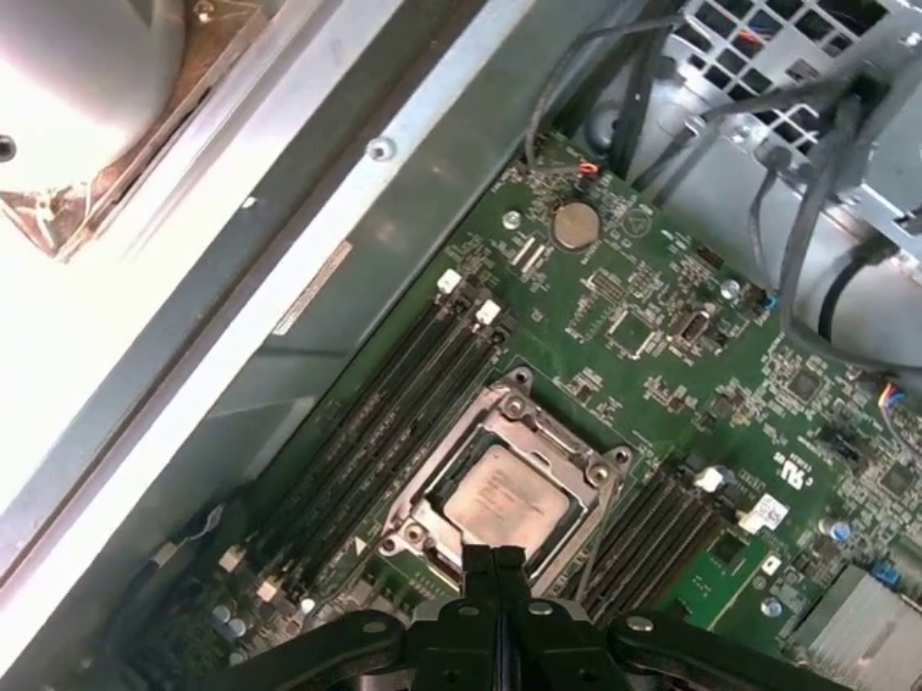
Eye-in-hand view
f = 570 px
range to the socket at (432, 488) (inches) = 10
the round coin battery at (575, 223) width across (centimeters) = 2
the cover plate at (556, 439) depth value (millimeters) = 245
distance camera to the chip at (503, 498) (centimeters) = 24
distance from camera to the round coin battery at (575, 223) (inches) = 10
